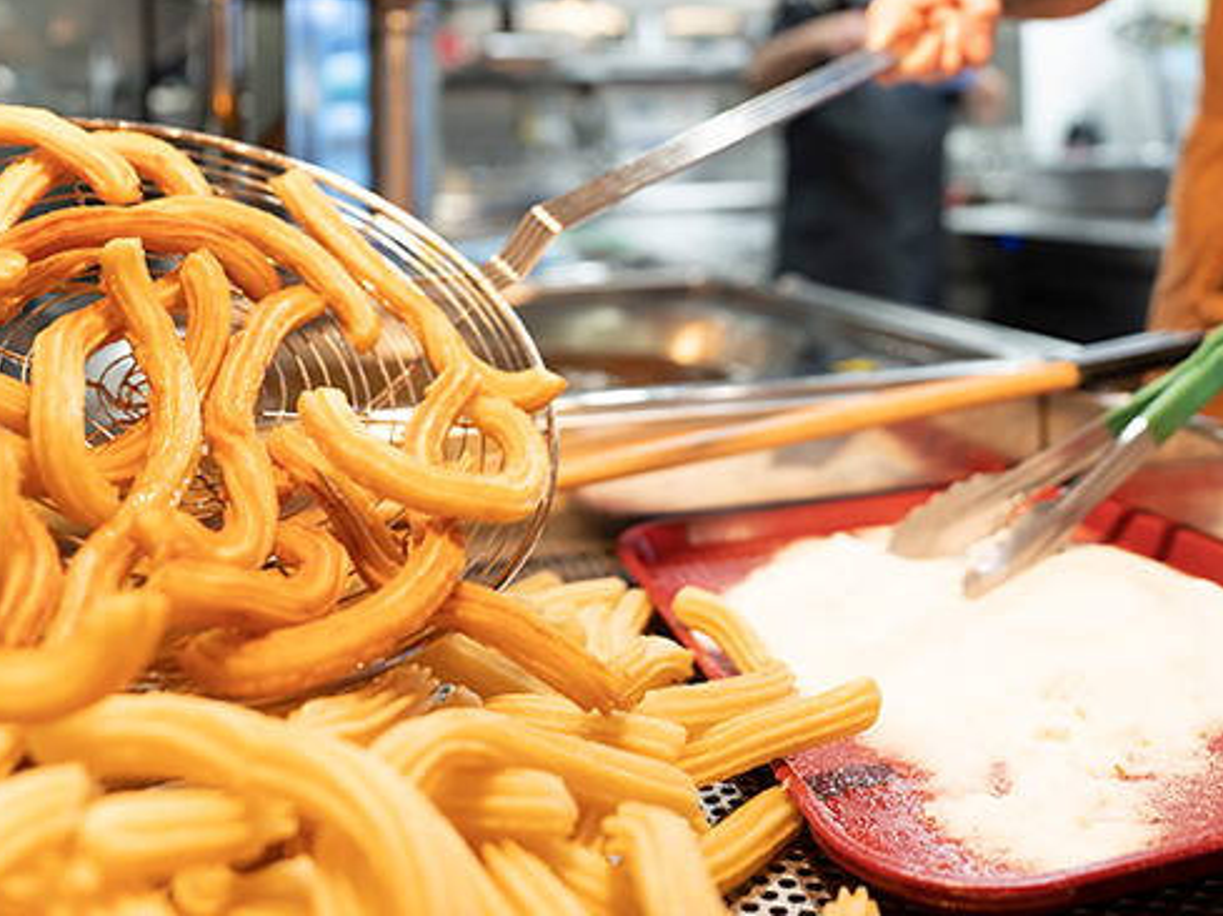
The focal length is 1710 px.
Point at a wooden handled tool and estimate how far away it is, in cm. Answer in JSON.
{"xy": [871, 409], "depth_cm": 89.7}
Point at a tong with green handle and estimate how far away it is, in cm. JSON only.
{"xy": [1071, 469], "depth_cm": 85.5}
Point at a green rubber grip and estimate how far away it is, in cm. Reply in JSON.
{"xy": [1194, 381], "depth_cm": 85.3}
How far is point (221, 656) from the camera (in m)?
0.569
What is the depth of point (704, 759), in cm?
63.3
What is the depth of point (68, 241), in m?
0.657
